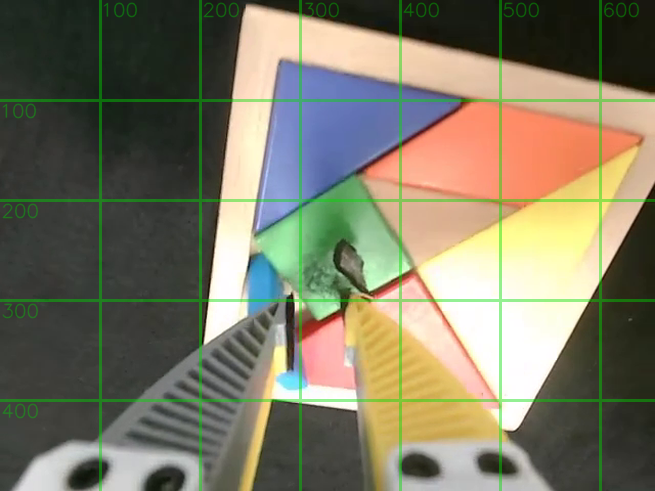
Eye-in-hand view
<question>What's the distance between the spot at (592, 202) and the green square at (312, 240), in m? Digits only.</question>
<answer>0.080</answer>
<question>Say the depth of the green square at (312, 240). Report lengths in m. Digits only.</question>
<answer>0.135</answer>
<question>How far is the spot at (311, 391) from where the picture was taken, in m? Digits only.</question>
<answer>0.160</answer>
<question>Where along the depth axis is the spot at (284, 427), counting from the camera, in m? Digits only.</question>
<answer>0.180</answer>
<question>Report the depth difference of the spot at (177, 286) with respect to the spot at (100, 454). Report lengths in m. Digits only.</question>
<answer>0.080</answer>
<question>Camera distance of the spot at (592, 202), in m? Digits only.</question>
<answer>0.132</answer>
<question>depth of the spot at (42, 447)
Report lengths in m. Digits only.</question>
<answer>0.185</answer>
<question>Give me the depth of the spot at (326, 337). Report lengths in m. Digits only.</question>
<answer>0.149</answer>
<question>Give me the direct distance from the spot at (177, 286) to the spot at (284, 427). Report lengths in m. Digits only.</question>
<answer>0.072</answer>
